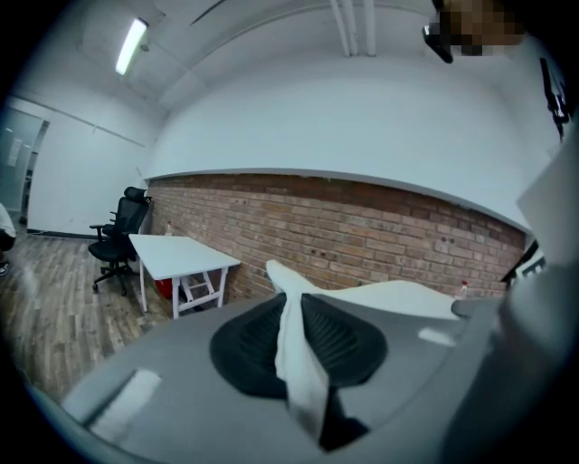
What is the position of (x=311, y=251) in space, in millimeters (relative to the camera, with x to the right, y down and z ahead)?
(126, 144, 825)

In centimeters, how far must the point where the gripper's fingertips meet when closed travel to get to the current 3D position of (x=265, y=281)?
88.3

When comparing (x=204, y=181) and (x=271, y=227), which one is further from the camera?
(x=204, y=181)

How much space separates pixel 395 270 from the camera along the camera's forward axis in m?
0.65

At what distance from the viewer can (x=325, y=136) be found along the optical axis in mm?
709

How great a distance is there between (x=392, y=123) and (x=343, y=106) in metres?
0.33

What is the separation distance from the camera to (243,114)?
38.41 inches

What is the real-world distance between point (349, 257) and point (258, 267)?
0.62 metres

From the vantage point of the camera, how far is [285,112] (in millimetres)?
824

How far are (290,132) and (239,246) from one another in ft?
2.94

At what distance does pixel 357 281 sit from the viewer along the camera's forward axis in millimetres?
717

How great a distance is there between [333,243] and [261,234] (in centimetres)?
49.7

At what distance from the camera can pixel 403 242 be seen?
647mm

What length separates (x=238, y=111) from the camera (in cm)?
101.0

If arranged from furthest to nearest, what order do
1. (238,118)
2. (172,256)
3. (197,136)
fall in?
(197,136) > (238,118) > (172,256)

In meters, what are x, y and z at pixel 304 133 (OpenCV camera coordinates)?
(0.083, -0.594, 0.756)

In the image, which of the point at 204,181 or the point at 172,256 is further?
the point at 204,181

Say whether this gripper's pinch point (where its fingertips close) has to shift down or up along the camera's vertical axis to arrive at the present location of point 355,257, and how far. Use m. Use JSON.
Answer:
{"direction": "down", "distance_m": 0.118}

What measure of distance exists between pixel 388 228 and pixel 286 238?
2.054ft

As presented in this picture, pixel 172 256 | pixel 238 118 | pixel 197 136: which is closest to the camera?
pixel 172 256

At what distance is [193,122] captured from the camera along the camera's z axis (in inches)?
52.60

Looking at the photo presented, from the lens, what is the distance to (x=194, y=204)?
126.8 centimetres

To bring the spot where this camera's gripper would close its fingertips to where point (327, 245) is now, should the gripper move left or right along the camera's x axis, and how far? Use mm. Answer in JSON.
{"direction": "right", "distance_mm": 206}

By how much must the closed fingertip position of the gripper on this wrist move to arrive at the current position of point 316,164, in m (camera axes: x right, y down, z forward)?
(0.131, -0.409, 0.605)

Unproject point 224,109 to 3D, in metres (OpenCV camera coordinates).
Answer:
(-0.714, -1.279, 1.101)

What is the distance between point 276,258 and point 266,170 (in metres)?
0.60
